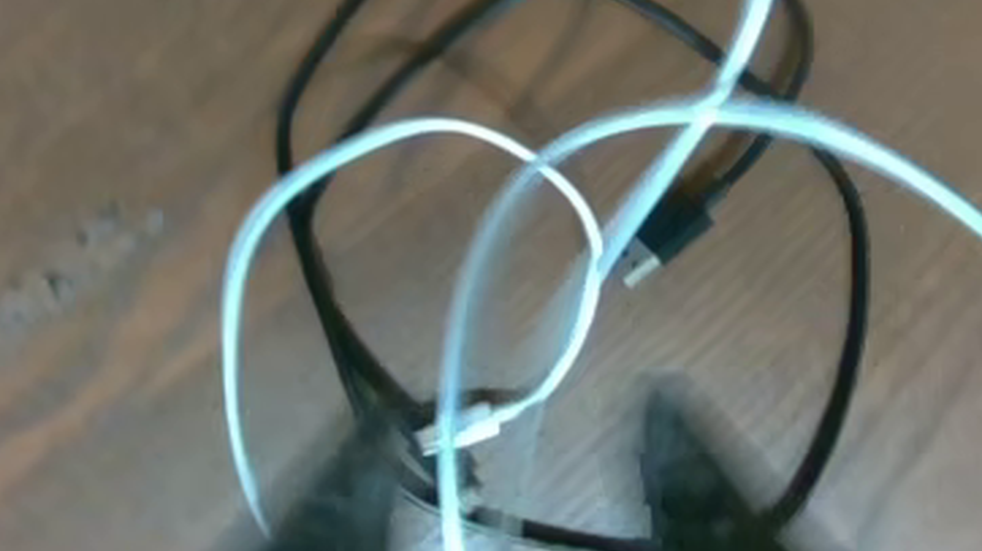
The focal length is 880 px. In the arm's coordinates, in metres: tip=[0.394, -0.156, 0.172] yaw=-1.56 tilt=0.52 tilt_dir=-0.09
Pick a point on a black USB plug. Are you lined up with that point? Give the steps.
Black USB plug: at (676, 223)
Going straight down, the gripper lands at: (472, 319)
Gap right in the picture: about 0.063 m
Gap up in the picture: about 0.030 m
Picture right, in the arm's axes = (cos(yaw), sin(yaw)) = (cos(-1.56), sin(-1.56)) = (0.011, -1.000)
Picture up, in the arm's axes = (-sin(yaw), cos(yaw)) = (1.000, 0.011)
Move = gap right * picture right + gap up * picture up = 0.063 * (0.011, -1.000) + 0.030 * (1.000, 0.011) = (0.031, -0.063) m
New position = tip + move = (0.394, -0.156) + (0.031, -0.063) = (0.425, -0.219) m
Length of the move = sqrt(0.031^2 + (-0.063)^2) = 0.070 m
Lined up (within 0.02 m)? 0.070 >= 0.02, so no
